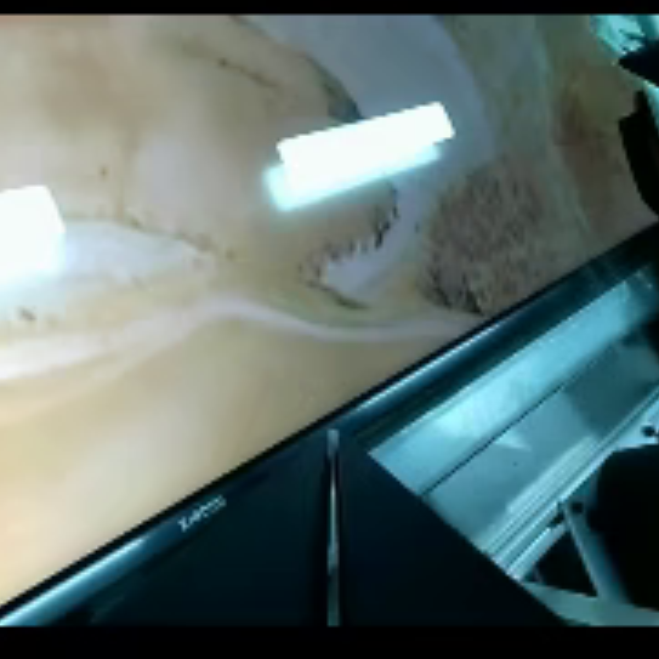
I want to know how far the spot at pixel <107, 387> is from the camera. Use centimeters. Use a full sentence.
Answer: The distance from the camera to the spot at pixel <107, 387> comes out to 41.9 cm.
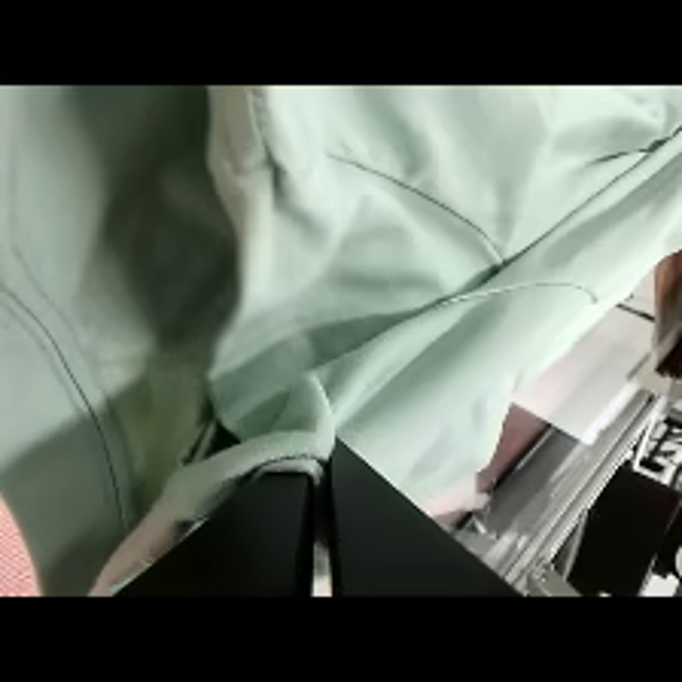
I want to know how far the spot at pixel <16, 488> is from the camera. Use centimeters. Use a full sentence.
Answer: The distance from the camera to the spot at pixel <16, 488> comes out to 20.9 cm.
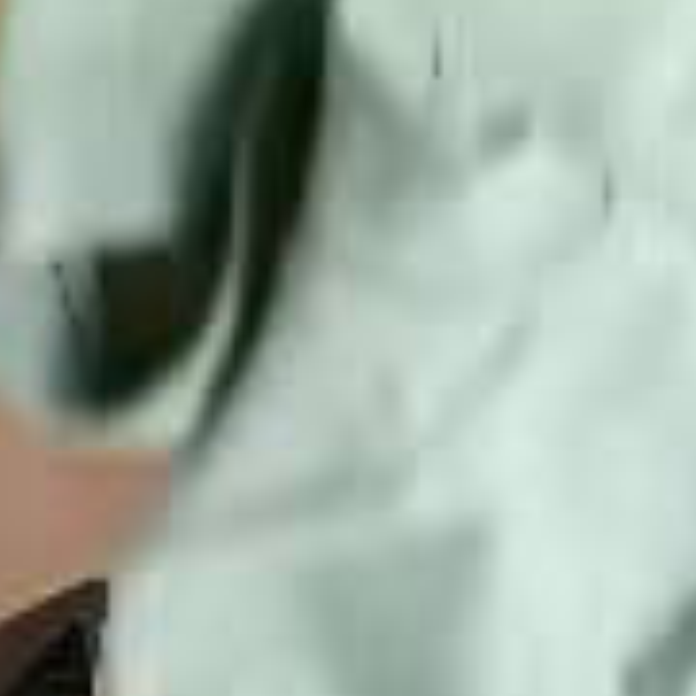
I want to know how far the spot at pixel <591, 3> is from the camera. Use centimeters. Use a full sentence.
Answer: The distance from the camera to the spot at pixel <591, 3> comes out to 36.4 cm.
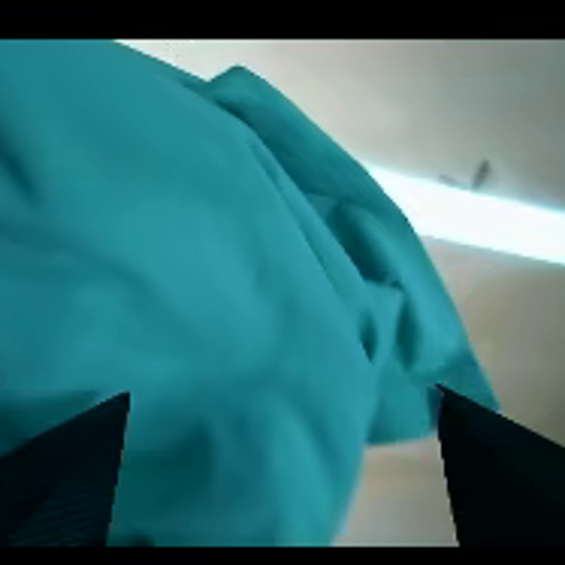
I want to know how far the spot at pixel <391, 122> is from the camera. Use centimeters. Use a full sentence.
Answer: The distance from the camera to the spot at pixel <391, 122> comes out to 32.6 cm.
